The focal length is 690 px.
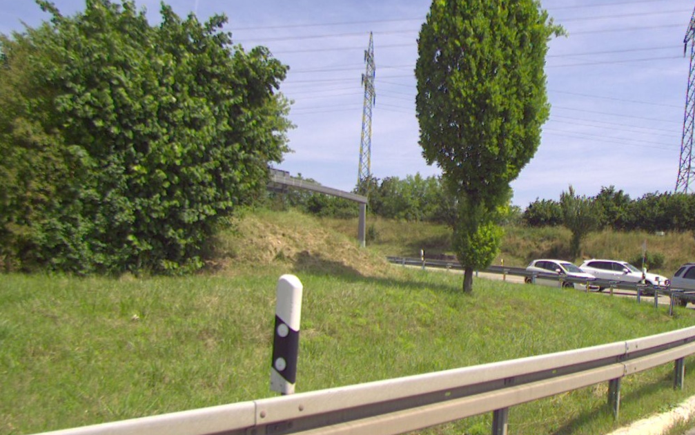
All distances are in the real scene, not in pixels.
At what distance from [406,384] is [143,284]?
5.55 meters

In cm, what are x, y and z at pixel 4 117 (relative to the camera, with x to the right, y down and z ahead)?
(-638, -176, 1367)

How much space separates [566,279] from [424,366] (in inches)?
882

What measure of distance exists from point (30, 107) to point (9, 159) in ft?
3.70

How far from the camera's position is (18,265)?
1263cm

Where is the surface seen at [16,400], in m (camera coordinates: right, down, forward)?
(-2.89, 1.55, 6.19)

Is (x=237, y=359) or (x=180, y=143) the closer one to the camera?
(x=237, y=359)

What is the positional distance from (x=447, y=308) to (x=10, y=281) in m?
7.42

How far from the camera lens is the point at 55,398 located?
6308mm

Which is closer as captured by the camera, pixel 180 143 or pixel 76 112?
pixel 76 112

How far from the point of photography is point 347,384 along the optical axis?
7998 millimetres

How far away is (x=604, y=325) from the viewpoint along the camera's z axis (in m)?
14.9

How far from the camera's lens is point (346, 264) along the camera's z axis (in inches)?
701

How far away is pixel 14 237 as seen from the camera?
1252 centimetres

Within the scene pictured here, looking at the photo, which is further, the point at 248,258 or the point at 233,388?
the point at 248,258

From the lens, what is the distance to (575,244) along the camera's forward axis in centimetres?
6008

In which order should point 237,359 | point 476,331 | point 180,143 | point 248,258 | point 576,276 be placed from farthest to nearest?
1. point 576,276
2. point 248,258
3. point 180,143
4. point 476,331
5. point 237,359

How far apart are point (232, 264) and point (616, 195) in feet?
187

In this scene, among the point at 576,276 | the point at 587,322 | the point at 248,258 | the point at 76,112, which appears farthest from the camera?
the point at 576,276

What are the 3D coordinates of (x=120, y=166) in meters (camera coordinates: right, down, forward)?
(-4.07, -0.86, 12.93)

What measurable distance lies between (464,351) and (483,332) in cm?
166

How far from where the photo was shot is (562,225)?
66.2 m

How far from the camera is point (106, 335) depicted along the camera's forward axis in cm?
828
